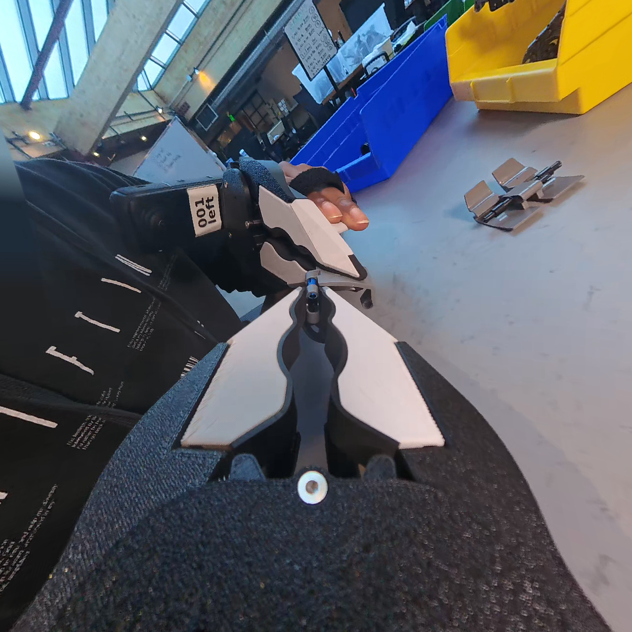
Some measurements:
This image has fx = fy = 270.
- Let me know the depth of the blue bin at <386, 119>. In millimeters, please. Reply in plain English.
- Roughly 389 millimetres.
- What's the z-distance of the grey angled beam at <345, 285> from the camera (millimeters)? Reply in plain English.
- I'd estimate 154 millimetres.
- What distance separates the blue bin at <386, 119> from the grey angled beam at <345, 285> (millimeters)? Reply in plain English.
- Roughly 369 millimetres.
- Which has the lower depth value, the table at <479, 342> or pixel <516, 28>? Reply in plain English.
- The table at <479, 342> is nearer the lens.
